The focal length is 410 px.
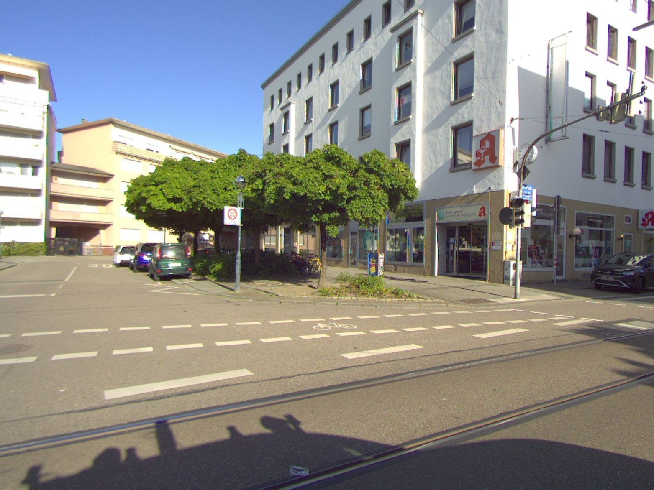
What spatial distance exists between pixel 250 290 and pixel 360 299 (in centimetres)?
399

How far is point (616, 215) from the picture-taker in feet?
73.4

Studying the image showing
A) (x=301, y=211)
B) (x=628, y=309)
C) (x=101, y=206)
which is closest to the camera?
(x=628, y=309)

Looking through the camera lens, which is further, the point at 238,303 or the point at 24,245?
the point at 24,245

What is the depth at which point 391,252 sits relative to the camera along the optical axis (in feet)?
81.7

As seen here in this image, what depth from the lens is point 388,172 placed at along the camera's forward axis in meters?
14.6

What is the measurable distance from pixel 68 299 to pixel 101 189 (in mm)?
43838

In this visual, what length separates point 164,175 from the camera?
22786 mm

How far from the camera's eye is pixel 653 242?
2532 cm

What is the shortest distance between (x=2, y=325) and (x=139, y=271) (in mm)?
15992

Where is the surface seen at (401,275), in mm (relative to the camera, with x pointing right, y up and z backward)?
(3577, -1419, -19690)

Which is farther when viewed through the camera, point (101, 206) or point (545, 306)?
point (101, 206)

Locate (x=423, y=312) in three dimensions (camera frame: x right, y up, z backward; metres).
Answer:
(2.35, -1.58, -9.91)

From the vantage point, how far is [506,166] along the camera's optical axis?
17.7m

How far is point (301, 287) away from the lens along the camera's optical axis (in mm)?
14299

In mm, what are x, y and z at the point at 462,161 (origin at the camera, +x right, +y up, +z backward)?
(6665, 3944, -19880)

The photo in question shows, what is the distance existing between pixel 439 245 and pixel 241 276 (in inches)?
399

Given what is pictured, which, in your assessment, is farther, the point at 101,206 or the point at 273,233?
the point at 101,206

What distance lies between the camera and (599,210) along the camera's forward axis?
21514 millimetres

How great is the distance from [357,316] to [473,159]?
491 inches

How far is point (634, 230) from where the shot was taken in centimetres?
2347

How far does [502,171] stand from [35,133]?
44489 millimetres

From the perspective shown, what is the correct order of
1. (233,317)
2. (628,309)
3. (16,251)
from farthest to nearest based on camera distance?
(16,251) > (628,309) > (233,317)
